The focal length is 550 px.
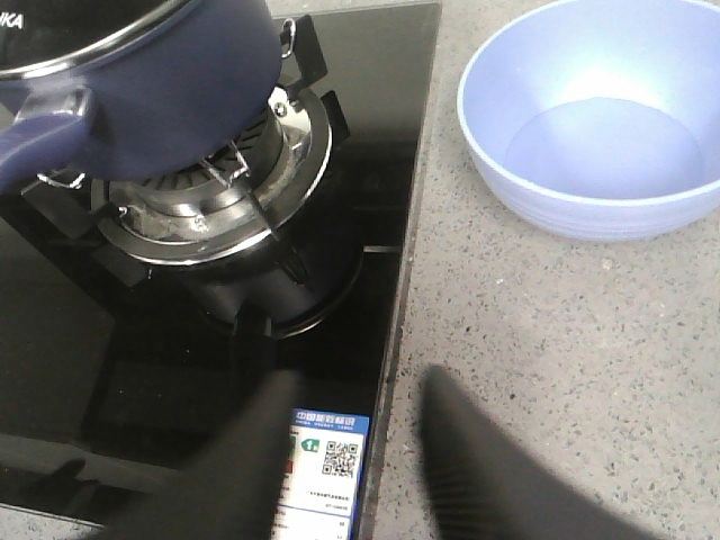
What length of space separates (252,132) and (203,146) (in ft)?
0.200

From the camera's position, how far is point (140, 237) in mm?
373

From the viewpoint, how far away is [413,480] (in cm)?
26.2

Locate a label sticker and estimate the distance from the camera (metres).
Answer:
(327,456), 0.272 metres

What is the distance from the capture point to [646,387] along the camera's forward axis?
26.2 cm

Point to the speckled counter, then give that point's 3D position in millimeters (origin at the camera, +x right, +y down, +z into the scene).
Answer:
[563, 360], at (100, 51, 277)

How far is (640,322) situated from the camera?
279 mm

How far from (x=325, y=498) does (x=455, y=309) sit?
0.118 metres

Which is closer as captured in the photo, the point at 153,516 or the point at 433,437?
the point at 153,516

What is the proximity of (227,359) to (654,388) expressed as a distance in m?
0.221

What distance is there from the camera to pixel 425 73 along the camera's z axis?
0.412 metres

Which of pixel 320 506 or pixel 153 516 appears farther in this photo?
pixel 320 506

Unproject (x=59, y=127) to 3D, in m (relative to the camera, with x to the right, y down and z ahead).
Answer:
(-0.132, -0.057, 0.241)

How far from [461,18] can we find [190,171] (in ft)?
0.820

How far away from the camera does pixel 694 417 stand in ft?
0.820

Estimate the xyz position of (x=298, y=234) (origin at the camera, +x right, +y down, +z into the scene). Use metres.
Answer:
(-0.042, -0.015, 0.356)

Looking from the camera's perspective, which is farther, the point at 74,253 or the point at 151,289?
the point at 74,253

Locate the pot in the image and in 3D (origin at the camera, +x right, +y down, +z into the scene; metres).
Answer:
(147, 79), at (-0.104, -0.086, 0.266)

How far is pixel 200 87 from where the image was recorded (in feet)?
0.929

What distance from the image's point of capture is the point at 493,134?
32.8 centimetres

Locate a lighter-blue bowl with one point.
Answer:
[591, 118]
